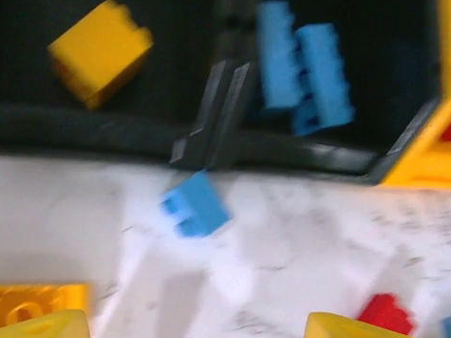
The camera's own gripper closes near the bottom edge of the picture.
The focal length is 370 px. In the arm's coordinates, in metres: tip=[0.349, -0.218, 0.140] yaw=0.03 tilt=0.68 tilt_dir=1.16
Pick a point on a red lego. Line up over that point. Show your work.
Red lego: pixel (383, 311)
Going straight down, the gripper lands at: (126, 284)
Gap right in the picture ~ 0.171 m
Gap up in the picture ~ -0.020 m
Picture right, in the arm's axes = (cos(yaw), sin(yaw)) = (cos(0.03), sin(0.03)) = (1.000, 0.030)
Picture up, in the arm's axes = (-sin(yaw), cos(yaw)) = (-0.030, 1.000)
Move = gap right * picture right + gap up * picture up = 0.171 * (1.000, 0.030) + (-0.020) * (-0.030, 1.000) = (0.172, -0.015) m
Goal = tip + move = (0.349, -0.218) + (0.172, -0.015) = (0.521, -0.233) m
Distance to move = sqrt(0.172**2 + (-0.015)**2) = 0.173 m
Lined up already (within 0.02 m)? 0.173 >= 0.02, so no
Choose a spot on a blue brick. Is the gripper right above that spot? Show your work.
Blue brick: pixel (193, 204)
Going straight down, the gripper lands at: (126, 284)
Gap right in the picture ~ 0.030 m
Gap up in the picture ~ 0.044 m
Picture right, in the arm's axes = (cos(yaw), sin(yaw)) = (cos(0.03), sin(0.03)) = (1.000, 0.030)
Picture up, in the arm's axes = (-sin(yaw), cos(yaw)) = (-0.030, 1.000)
Move = gap right * picture right + gap up * picture up = 0.030 * (1.000, 0.030) + 0.044 * (-0.030, 1.000) = (0.029, 0.045) m
Goal = tip + move = (0.349, -0.218) + (0.029, 0.045) = (0.378, -0.173) m
Distance to move = sqrt(0.029**2 + 0.045**2) = 0.054 m
Lined up (within 0.02 m)? 0.054 >= 0.02, so no
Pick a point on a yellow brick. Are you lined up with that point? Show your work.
Yellow brick: pixel (103, 50)
Going straight down, the gripper lands at: (126, 284)
Gap right in the picture ~ -0.019 m
Gap up in the picture ~ 0.121 m
Picture right, in the arm's axes = (cos(yaw), sin(yaw)) = (cos(0.03), sin(0.03)) = (1.000, 0.030)
Picture up, in the arm's axes = (-sin(yaw), cos(yaw)) = (-0.030, 1.000)
Move = gap right * picture right + gap up * picture up = -0.019 * (1.000, 0.030) + 0.121 * (-0.030, 1.000) = (-0.023, 0.120) m
Goal = tip + move = (0.349, -0.218) + (-0.023, 0.120) = (0.326, -0.098) m
Distance to move = sqrt((-0.023)**2 + 0.120**2) = 0.122 m
Lined up (within 0.02 m)? 0.122 >= 0.02, so no
